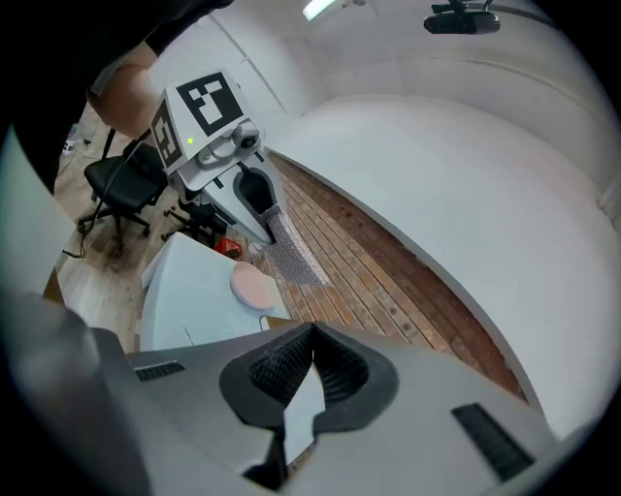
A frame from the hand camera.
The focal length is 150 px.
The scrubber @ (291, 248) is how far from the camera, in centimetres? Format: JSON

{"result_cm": 17.6}

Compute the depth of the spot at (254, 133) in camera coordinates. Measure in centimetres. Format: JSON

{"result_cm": 13.0}

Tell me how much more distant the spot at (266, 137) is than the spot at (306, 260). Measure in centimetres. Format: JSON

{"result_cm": 183.5}

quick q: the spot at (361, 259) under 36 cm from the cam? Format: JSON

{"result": false}

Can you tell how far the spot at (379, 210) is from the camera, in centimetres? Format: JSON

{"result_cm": 62.3}

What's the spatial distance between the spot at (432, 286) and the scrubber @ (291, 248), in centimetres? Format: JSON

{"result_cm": 64.8}

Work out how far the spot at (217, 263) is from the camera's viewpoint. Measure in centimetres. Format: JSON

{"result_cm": 57.2}

